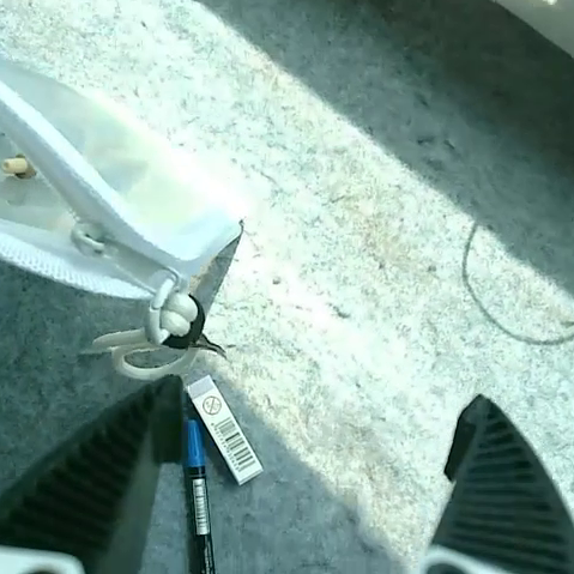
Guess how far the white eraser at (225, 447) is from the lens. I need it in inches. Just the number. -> 11
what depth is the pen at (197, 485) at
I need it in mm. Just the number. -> 287
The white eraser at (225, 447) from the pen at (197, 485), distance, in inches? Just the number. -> 1
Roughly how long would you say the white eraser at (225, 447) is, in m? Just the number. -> 0.06
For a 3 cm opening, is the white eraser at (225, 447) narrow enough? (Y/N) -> Y.
